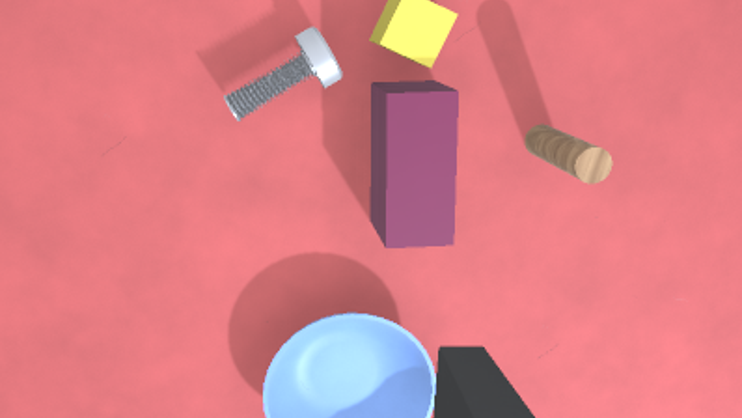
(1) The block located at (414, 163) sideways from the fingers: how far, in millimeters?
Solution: right by 103 mm
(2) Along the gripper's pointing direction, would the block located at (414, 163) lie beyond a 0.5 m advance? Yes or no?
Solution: no
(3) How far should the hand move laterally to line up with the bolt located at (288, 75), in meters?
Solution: right by 0.026 m
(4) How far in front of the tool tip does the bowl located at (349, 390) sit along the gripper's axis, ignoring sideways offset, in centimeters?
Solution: 33.2 cm
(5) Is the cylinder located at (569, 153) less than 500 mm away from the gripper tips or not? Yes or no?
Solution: yes
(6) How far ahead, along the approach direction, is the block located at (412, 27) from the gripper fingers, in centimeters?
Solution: 30.6 cm
